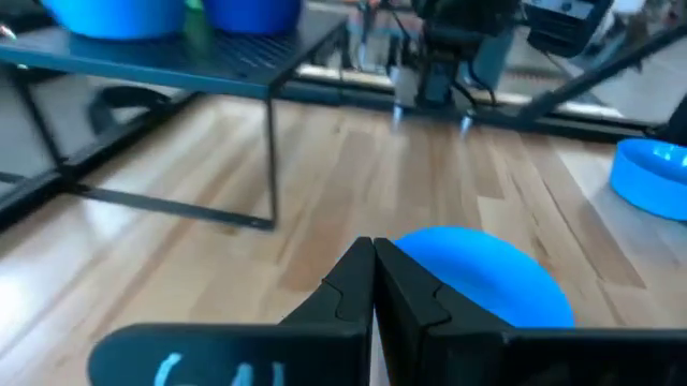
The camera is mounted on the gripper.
Question: Please tell me the depth of the spot at pixel (579, 82) as seen from the camera. Roughly is fine. Write numbers in words.
Answer: Four hundred ninety-eight millimetres.

Question: Please tell me the depth of the spot at pixel (158, 214) as seen from the camera. Roughly is fine. Write numbers in words.
Answer: Three hundred twenty-three millimetres.

Question: Please tell me the depth of the spot at pixel (366, 226) as seen from the camera. Roughly is fine. Write numbers in words.
Answer: Three hundred thirty-three millimetres.

Question: Please tell me the depth of the spot at pixel (471, 204) as seen from the camera. Roughly is fine. Write numbers in words.
Answer: Three hundred seventy-five millimetres.

Question: Please tell me the depth of the spot at pixel (291, 121) as seen from the camera. Roughly is fine. Write numbers in words.
Answer: Five hundred five millimetres.

